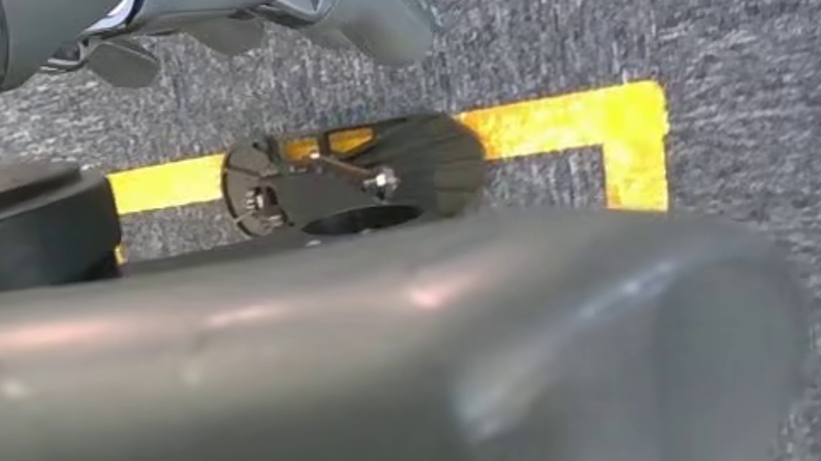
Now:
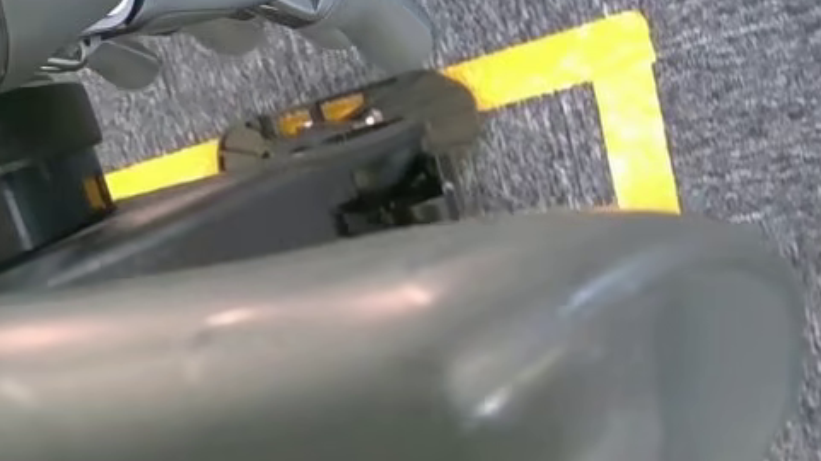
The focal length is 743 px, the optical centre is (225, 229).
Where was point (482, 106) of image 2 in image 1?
[489, 155]
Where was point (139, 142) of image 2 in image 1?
[143, 147]
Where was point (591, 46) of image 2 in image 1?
[605, 110]
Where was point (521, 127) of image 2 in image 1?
[526, 180]
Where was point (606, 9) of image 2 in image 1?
[625, 76]
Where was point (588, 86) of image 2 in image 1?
[597, 148]
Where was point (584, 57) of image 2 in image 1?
[597, 120]
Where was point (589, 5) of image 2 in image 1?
[609, 70]
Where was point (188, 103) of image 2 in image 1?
[196, 114]
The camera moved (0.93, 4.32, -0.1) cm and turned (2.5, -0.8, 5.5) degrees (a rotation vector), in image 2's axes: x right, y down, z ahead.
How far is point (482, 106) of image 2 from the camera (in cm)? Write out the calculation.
Same point in image 1: (489, 155)
Lens distortion: small
Corrected for the turn = (489, 155) rotated by (-2.5, 0.8, -5.5) degrees = (493, 162)
Parallax in y = 162 - 106 = 56 px
Pixels from centre = 162 - 229 = -67 px
Depth = (focal length * move down - pixels from centre * move ahead) / parallax = (743 * 4.32 - (-67) * (-0.1)) / 56 = (3209.76 - 6.7) / 56 = 3203.06 / 56 = 57.2 cm
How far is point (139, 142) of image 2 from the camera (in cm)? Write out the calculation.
Same point in image 1: (143, 147)
Lens distortion: small
Corrected for the turn = (143, 147) rotated by (-2.5, 0.8, -5.5) degrees = (148, 187)
Parallax in y = 187 - 142 = 45 px
Pixels from centre = 187 - 229 = -42 px
Depth = (focal length * move down - pixels from centre * move ahead) / parallax = (743 * 4.32 - (-42) * (-0.1)) / 45 = (3209.76 - 4.2) / 45 = 3205.56 / 45 = 71.2 cm
